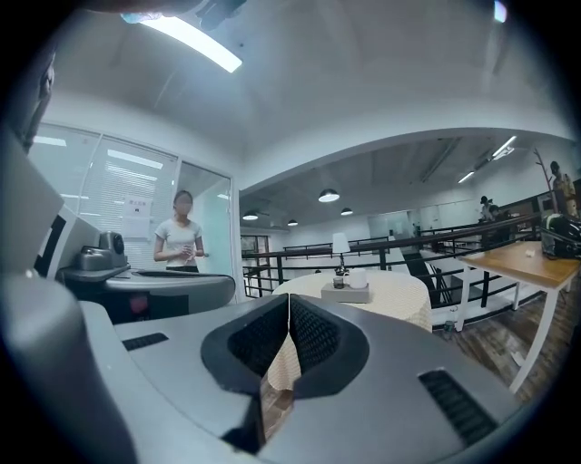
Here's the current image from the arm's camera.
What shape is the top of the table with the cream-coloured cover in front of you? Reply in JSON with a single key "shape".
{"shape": "round"}

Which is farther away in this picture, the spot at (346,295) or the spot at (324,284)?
the spot at (324,284)

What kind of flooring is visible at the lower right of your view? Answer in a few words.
Dark wood-look flooring

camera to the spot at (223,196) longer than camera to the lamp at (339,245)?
yes

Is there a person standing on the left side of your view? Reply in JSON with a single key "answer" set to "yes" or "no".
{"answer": "yes"}

